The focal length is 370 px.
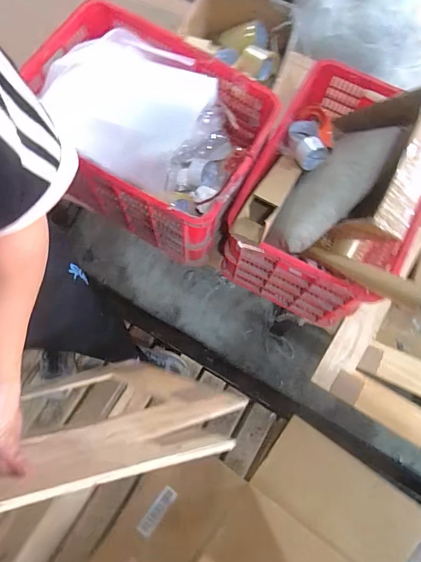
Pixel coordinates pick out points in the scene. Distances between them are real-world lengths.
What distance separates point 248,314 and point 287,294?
89.2 cm

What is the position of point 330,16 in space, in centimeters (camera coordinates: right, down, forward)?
(59.0, -130.4, 179.0)

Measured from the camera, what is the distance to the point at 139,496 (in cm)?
126.6

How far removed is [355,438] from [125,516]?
113.9 cm

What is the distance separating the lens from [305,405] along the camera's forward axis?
1.834 m

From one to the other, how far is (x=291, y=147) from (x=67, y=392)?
1067 mm

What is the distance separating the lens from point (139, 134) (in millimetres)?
943

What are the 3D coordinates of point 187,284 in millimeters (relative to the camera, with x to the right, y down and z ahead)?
(-123, 18, 2034)

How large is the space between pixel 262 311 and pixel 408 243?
45.14 inches

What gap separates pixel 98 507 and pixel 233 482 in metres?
0.439

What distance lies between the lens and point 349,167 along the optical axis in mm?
972

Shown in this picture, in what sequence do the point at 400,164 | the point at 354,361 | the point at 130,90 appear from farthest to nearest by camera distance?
1. the point at 354,361
2. the point at 130,90
3. the point at 400,164

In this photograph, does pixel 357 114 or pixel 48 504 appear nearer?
pixel 357 114

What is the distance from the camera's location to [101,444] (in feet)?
1.825

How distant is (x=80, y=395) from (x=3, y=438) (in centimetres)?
86.0

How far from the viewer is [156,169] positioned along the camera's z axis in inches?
39.66

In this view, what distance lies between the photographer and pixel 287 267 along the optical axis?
928 mm

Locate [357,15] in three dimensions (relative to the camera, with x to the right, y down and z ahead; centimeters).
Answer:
(70.6, -127.4, 173.9)

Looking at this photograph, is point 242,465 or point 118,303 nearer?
point 242,465

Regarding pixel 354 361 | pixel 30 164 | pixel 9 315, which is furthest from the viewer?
pixel 354 361

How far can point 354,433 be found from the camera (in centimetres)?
182.9

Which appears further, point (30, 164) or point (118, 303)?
point (118, 303)

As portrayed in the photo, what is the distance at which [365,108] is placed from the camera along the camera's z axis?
105.0 cm
